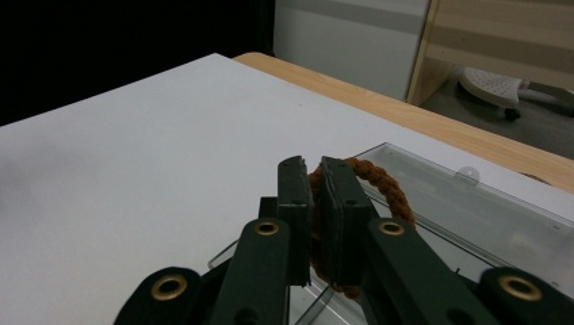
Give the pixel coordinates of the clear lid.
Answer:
(475, 209)

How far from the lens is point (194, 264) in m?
0.23

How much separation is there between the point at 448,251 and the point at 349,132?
0.590 feet

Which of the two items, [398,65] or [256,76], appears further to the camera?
[398,65]

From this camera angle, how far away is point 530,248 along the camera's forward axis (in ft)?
0.77

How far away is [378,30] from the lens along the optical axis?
4.388 ft

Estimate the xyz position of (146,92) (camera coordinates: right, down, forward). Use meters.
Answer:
(-0.221, -0.113, 0.467)

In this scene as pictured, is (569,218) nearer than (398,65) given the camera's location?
Yes

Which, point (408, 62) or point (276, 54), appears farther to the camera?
point (276, 54)

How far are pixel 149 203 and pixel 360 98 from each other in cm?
34.5

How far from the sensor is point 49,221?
27.2 cm

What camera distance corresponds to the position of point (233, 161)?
0.33 m

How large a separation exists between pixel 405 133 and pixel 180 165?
10.63 inches

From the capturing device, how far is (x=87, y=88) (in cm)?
91.6

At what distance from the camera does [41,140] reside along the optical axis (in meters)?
0.37

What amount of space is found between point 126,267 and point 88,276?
2.8 centimetres

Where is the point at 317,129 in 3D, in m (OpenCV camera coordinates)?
(0.040, -0.043, 0.373)

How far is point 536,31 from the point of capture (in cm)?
102.1

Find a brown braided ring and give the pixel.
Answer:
[379, 184]
